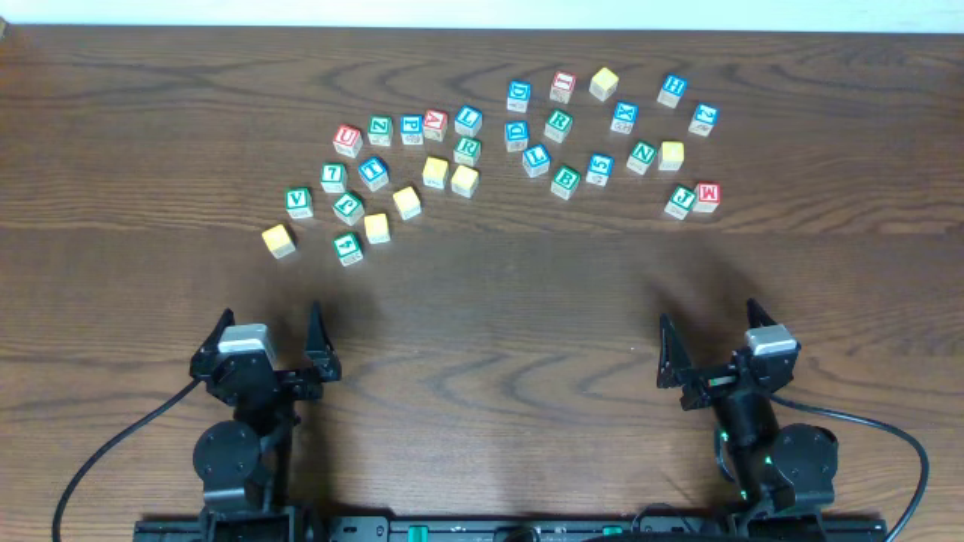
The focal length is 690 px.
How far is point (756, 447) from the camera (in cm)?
64.0
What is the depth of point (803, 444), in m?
0.598
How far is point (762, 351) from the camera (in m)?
0.761
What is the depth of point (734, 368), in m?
0.696
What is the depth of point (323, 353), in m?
0.694
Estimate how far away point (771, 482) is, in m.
0.620
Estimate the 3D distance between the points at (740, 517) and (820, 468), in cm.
10.1
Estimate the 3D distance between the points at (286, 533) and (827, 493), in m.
0.474
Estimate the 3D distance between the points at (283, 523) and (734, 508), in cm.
44.9
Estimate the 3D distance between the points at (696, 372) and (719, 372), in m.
0.023
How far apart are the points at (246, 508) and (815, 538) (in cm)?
51.4
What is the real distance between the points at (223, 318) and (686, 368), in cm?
48.8
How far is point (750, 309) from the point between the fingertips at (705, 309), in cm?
4.9
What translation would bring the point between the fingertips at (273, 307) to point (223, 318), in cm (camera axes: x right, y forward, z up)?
-4.8, -1.8, -1.0
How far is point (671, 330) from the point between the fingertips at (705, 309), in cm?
5.9
